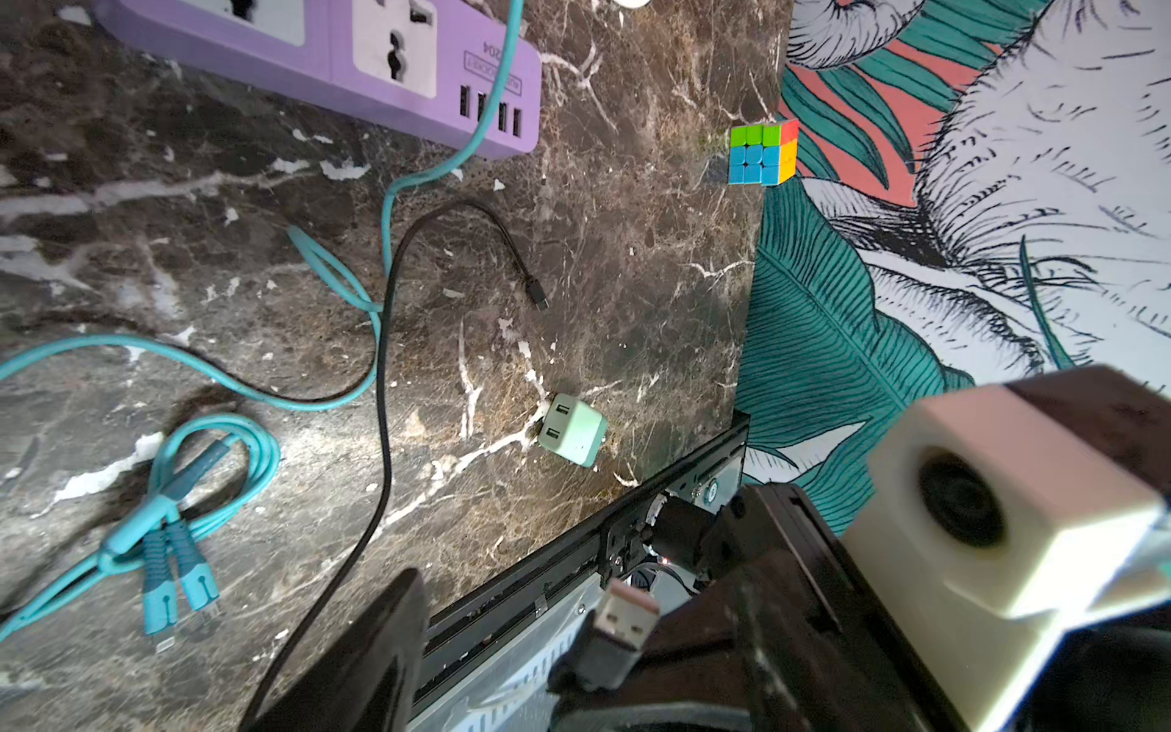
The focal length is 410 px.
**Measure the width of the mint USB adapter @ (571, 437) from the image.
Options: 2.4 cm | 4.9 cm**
4.9 cm

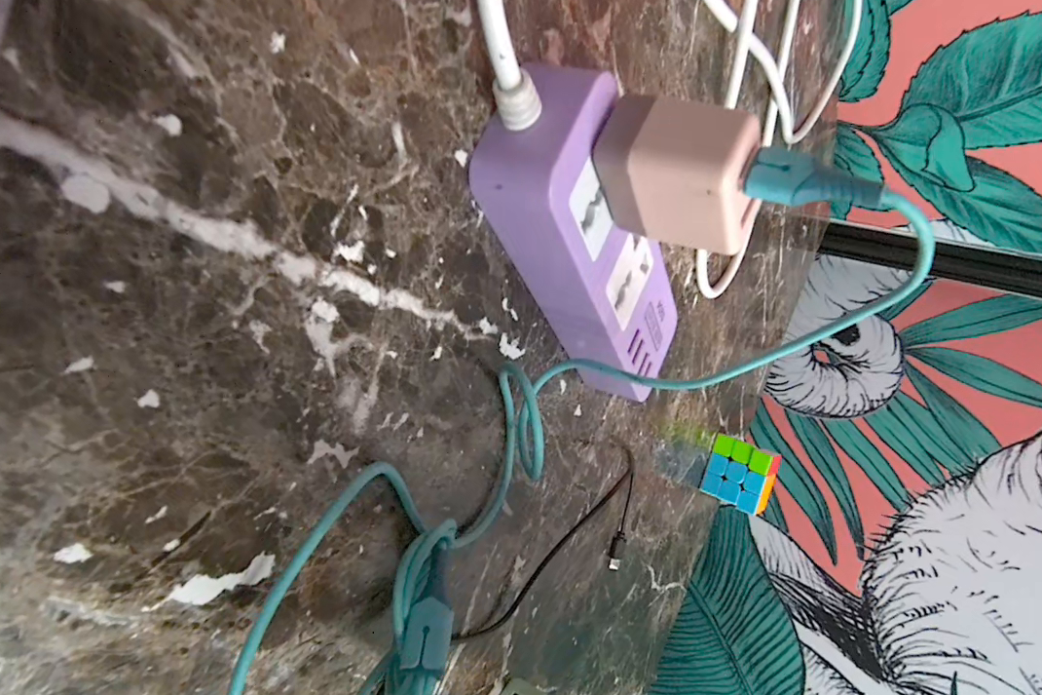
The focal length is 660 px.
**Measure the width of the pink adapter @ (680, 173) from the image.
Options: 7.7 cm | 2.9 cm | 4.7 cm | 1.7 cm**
4.7 cm

